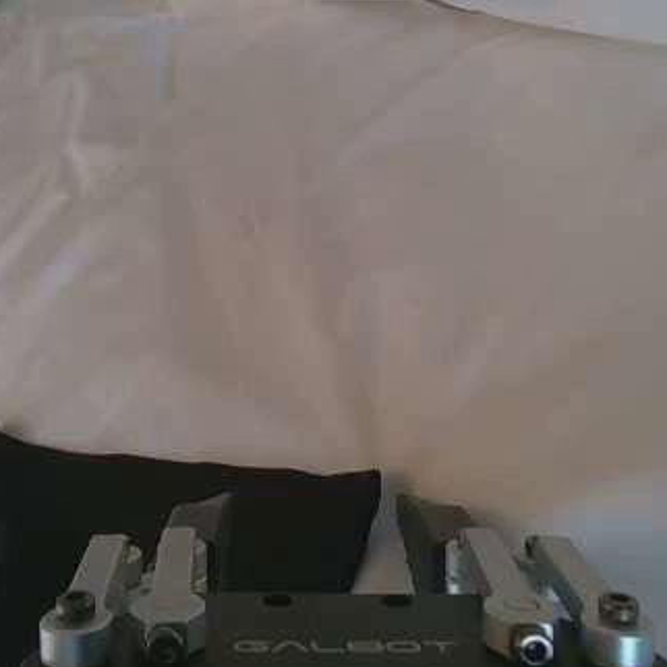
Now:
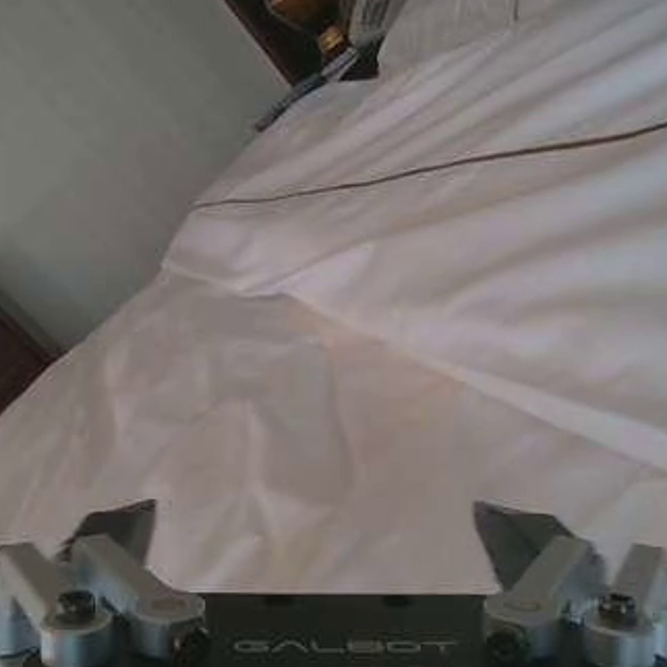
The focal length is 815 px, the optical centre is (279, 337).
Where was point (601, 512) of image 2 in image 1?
[419, 85]
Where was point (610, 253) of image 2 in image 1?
out of view
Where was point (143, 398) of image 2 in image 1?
out of view
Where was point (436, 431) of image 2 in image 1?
[262, 54]
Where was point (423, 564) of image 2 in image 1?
[218, 170]
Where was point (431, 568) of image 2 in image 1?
[226, 172]
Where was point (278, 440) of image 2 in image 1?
[102, 100]
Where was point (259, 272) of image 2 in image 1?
out of view
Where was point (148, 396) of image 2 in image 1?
out of view
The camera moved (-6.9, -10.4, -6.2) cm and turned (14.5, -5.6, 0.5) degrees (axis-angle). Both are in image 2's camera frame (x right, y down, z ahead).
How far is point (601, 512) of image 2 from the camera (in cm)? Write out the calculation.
In image 1: (419, 85)
Lens distortion: small
With the camera's turn undone = (419, 85) rotated by (-14.5, 5.6, -0.5) degrees = (494, 295)
Shift in y = 295 − 512 = -217 px
Pixels from centre = 295 − 337 = -42 px
Depth = (focal length × move down − pixels from centre × move ahead) / shift = (815 × (-10.4) − (-42) × (-6.2)) / (-217) = (-8476 − 260.4) / (-217) = -8736.4 / (-217) = 40.3 cm
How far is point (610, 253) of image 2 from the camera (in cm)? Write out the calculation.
In image 1: out of view, so can't triangulate
Depth by eye ≈ 41.0 cm
